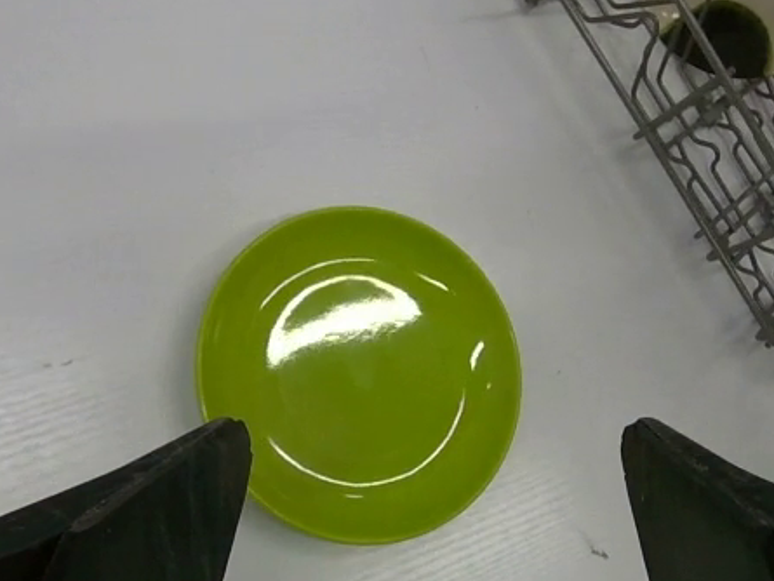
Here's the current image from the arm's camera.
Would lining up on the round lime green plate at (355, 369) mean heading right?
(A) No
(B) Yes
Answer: A
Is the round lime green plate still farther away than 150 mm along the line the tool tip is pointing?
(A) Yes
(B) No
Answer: B
